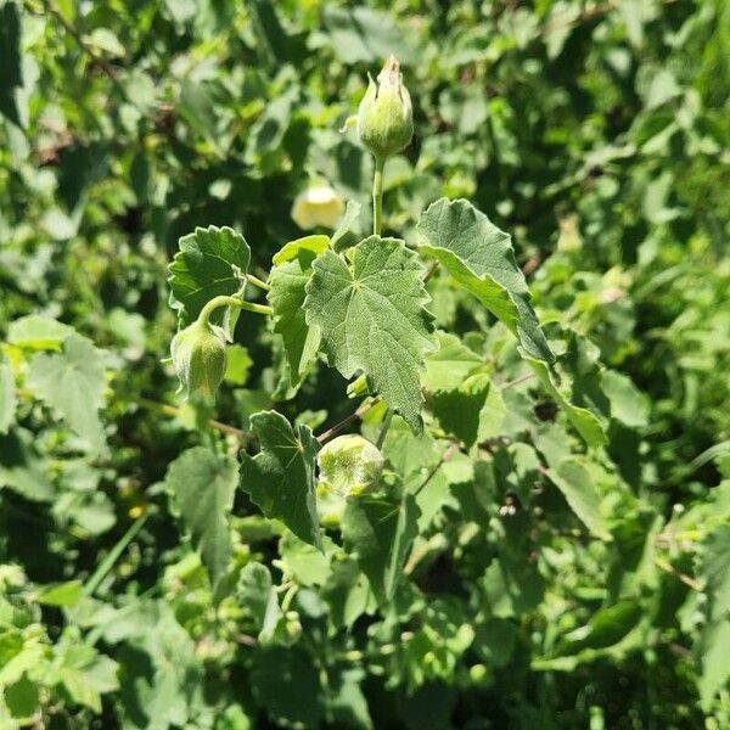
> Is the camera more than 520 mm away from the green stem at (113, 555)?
No
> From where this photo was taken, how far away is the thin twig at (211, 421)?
329 mm from the camera.
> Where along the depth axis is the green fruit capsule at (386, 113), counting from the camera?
Roughly 256 mm.
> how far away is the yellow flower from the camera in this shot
I'd say 358 mm.
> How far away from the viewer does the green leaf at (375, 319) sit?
246 mm from the camera.
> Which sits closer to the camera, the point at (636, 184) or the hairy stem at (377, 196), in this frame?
The hairy stem at (377, 196) is nearer the lens.
